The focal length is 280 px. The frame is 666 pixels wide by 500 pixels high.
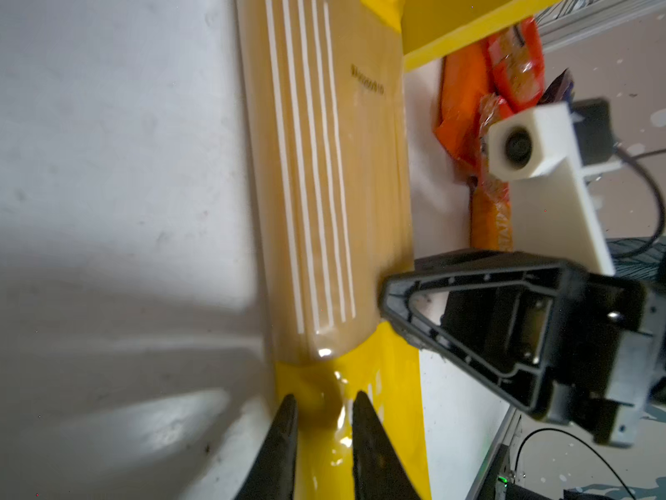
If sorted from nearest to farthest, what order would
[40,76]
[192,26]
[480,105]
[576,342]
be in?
[40,76] → [192,26] → [576,342] → [480,105]

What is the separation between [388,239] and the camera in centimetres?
13.7

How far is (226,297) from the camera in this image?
9.6cm

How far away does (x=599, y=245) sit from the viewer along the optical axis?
0.453ft

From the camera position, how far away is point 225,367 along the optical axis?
95mm

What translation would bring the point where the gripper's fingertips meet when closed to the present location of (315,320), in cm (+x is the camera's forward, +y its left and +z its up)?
(0.7, 0.3, 2.5)

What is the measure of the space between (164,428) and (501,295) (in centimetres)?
14.5

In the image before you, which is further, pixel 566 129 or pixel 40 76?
pixel 566 129

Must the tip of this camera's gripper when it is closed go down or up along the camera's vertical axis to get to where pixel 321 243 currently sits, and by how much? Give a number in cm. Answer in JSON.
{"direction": "up", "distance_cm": 5.1}

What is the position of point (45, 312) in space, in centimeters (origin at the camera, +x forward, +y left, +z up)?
(6.0, 6.4, -1.3)

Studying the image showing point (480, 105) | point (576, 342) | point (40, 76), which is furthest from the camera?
point (480, 105)

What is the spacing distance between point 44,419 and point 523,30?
35.4 centimetres

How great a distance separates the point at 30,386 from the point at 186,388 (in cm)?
3.5

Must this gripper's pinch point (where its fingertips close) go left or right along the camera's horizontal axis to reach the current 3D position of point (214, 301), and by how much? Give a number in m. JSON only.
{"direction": "left", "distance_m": 0.036}

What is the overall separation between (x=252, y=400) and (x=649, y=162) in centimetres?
76.2

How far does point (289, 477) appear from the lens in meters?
0.07

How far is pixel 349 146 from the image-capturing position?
0.11 metres

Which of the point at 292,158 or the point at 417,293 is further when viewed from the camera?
the point at 417,293

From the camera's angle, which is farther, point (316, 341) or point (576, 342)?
point (576, 342)

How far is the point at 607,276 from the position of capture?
0.419ft

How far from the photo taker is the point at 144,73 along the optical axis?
0.07 metres

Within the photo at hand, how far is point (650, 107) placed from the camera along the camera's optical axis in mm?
528

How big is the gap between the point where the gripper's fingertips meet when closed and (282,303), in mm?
35

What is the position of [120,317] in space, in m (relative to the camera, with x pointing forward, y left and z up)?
(0.071, 0.055, -0.016)

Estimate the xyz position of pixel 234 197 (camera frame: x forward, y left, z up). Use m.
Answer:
(0.097, 0.035, 0.017)

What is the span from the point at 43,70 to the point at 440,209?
0.867 feet
